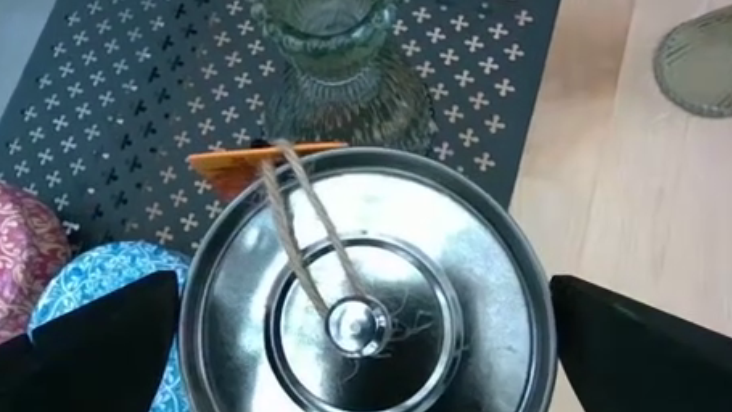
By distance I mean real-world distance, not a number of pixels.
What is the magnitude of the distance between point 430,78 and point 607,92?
199 millimetres

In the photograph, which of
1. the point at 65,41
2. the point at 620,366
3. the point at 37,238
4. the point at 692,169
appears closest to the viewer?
the point at 620,366

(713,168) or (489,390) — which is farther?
(713,168)

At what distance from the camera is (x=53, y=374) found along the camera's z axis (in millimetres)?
62

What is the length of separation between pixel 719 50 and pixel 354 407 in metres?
0.345

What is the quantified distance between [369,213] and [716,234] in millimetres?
318

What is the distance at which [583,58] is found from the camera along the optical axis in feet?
1.216

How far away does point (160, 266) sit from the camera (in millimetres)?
159

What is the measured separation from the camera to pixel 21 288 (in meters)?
0.161

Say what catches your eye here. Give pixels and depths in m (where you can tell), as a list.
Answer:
- glass holder [332, 29]
- silver tin [364, 319]: 0.094 m

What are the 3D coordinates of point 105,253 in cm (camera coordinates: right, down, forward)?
(-8.4, 1.5, 16.0)

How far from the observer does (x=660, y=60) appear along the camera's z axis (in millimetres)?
365

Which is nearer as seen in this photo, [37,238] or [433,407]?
[433,407]

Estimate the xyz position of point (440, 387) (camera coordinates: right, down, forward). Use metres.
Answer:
(0.013, 0.033, 0.097)

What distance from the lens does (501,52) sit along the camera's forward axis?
22.0 cm

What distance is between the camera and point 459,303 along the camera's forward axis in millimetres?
100

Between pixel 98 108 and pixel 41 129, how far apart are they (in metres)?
0.027

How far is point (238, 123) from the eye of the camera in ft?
0.704
